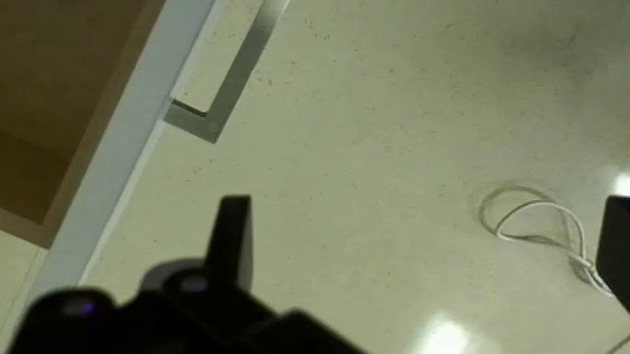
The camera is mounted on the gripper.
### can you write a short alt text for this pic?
a robot gripper's view of an open drawer with a metal handle above a pale speckled floor with a white cord on it.

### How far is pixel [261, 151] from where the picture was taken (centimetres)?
109.5 cm, roughly.

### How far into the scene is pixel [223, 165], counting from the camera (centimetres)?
Estimated at 109.6 cm.

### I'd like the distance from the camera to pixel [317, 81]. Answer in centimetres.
Depth: 106.5 cm.

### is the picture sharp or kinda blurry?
it's a bit soft and blurry overall, especially the dark gripper parts up close.

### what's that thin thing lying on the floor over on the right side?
a loosely looped white cable

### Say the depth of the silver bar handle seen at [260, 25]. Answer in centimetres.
That's 34.6 cm.

